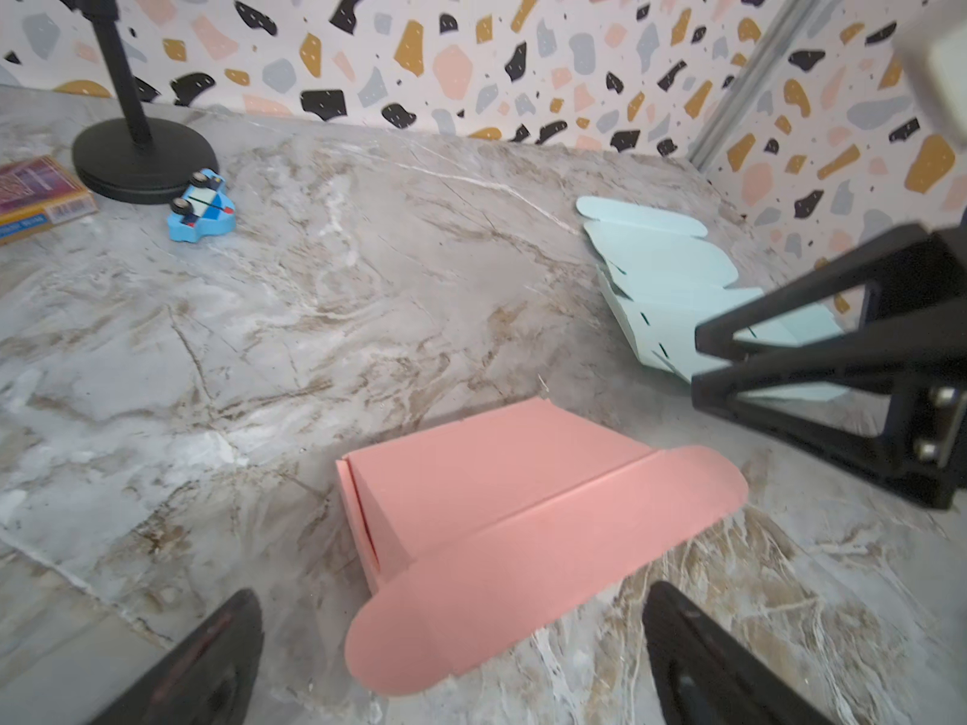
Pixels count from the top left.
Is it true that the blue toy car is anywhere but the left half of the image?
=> no
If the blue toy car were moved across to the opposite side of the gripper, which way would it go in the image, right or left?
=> right
